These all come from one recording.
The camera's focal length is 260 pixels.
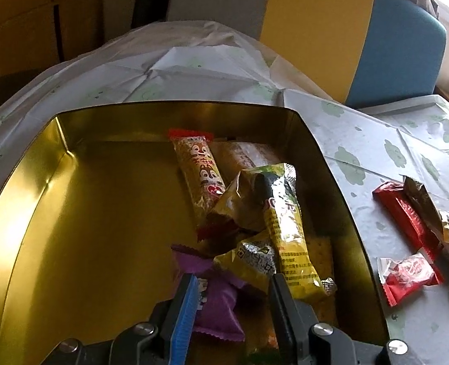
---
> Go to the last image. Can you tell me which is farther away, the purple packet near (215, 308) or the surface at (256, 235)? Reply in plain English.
I'd go with the surface at (256, 235).
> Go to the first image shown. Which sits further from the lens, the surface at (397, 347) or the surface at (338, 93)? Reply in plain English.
That would be the surface at (338, 93).
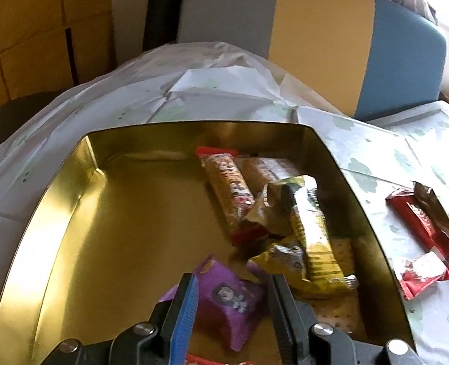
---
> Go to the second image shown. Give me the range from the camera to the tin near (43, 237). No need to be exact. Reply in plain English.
It's roughly 18 centimeters from the lens.
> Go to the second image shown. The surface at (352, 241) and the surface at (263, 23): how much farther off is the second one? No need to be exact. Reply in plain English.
63 centimeters behind.
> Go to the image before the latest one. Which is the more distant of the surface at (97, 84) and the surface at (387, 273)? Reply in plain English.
The surface at (97, 84) is more distant.
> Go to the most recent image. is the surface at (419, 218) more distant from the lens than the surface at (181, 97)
No.
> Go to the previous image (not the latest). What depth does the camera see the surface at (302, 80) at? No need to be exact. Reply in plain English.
81 centimeters.
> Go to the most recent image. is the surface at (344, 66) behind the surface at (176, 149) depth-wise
Yes.
